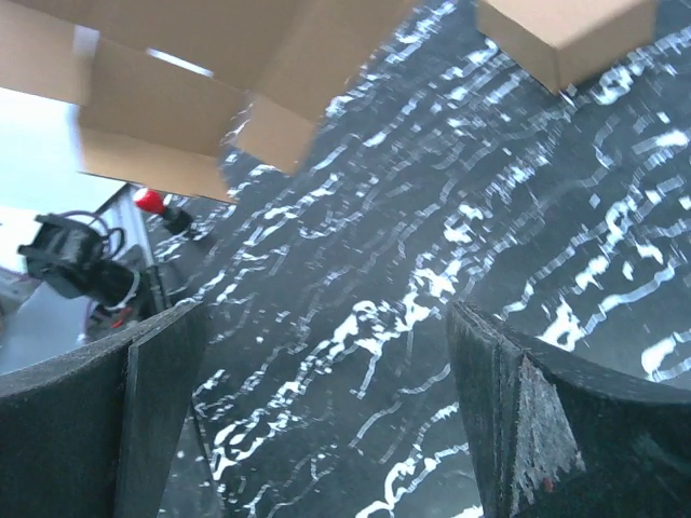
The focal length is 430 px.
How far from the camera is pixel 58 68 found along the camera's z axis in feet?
0.612

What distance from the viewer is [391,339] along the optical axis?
0.372 m

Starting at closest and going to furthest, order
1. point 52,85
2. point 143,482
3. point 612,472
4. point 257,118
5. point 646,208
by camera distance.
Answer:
point 612,472, point 143,482, point 52,85, point 257,118, point 646,208

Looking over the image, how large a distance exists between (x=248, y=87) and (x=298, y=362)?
0.267 meters

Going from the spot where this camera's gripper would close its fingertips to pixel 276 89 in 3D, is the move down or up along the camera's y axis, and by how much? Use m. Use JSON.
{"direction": "up", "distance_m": 0.107}

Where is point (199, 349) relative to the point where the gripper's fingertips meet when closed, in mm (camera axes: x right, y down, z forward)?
(-42, 12, -6)

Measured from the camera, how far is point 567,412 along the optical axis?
7.3 cm

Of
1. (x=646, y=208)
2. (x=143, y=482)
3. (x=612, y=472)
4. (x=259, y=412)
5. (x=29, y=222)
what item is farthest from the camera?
(x=29, y=222)

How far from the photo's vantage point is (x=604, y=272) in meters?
0.313

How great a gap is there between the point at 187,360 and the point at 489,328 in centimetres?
9.1

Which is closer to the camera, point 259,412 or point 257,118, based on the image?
point 257,118

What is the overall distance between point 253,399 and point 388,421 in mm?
146

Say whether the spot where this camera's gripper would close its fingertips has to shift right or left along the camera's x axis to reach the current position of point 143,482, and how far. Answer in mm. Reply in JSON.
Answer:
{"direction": "left", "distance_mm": 41}

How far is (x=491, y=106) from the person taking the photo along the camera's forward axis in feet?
1.505

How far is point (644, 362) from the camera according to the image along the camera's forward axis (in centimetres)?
27.2

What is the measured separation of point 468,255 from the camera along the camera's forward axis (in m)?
0.378

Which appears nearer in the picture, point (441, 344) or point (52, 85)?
point (52, 85)

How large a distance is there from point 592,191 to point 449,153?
0.151 metres

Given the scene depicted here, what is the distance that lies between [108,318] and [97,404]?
0.603 m

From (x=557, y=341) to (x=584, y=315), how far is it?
2.7cm

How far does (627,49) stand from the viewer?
0.399m

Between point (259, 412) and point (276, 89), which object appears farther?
point (259, 412)

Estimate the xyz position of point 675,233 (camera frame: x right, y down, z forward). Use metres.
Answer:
(0.237, -0.021, 0.302)

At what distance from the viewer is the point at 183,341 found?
0.421 ft

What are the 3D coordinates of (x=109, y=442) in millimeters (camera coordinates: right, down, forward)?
(-50, 38, 88)

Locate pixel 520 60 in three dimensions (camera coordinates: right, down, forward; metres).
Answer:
(0.191, -0.221, 0.460)

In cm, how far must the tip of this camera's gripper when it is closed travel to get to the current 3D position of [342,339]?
25.4
